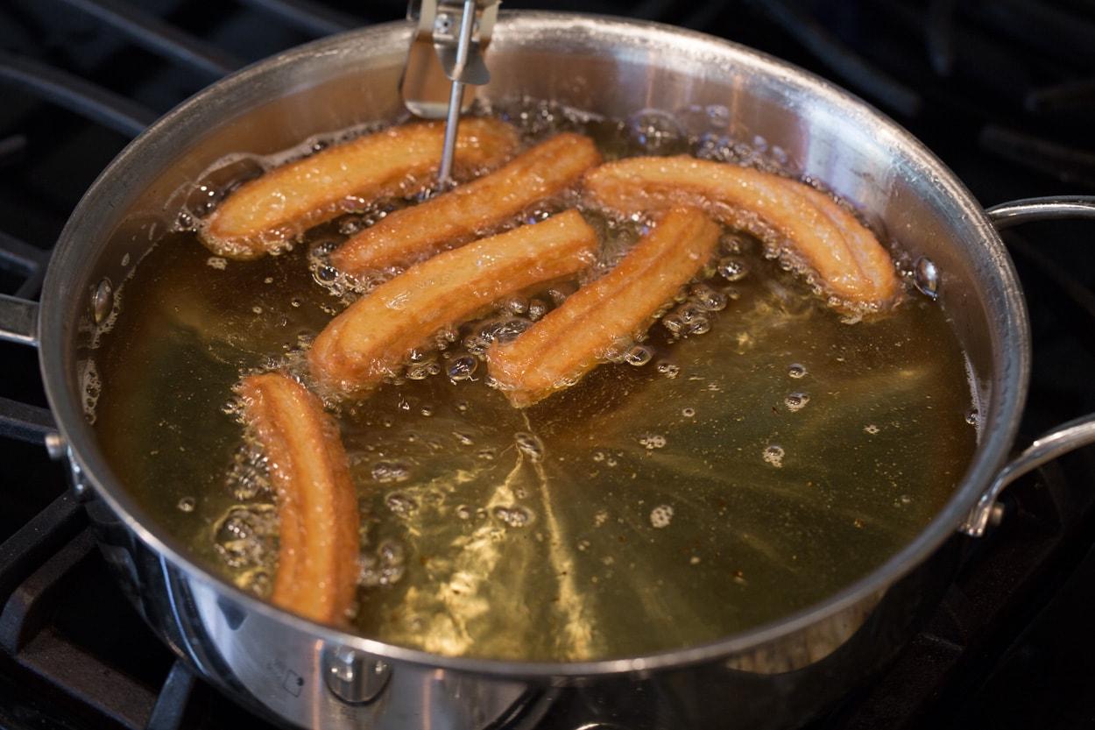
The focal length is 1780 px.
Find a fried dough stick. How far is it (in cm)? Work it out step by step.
Pixel: (344, 183)
Opposite edges: (200, 234), (511, 126)
Apparent size = sqrt((511 - 200)^2 + (234 - 126)^2) = 329 px
Physical size: about 11.0 cm
Depth = focal length * physical size / apparent size = 1780 * 11.0 / 329 = 59.5 cm
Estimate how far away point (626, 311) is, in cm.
55.7
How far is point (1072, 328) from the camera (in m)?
0.63
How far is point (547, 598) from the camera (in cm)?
48.3
